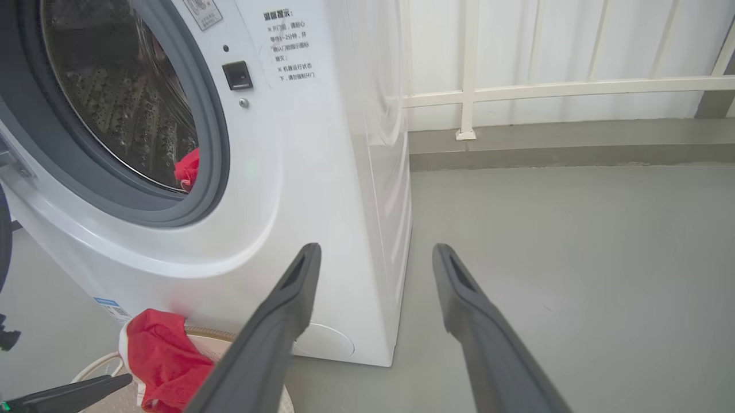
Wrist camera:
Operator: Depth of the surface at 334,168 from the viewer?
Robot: 25.5 cm
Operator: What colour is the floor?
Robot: Grey
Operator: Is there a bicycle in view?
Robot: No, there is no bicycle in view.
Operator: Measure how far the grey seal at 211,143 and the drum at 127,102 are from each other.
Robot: 45.7 cm
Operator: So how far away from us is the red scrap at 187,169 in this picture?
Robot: 36.2 cm
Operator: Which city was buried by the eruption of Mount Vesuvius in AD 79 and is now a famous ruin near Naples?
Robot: The city was Pompeii.
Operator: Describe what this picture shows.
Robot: A front-loading washing machine stands open with red cloth inside it and more red cloth in a basket below, with two gripper fingers in the foreground.
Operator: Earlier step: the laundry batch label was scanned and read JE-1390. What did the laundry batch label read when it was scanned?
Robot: The laundry batch label read JE-1390.
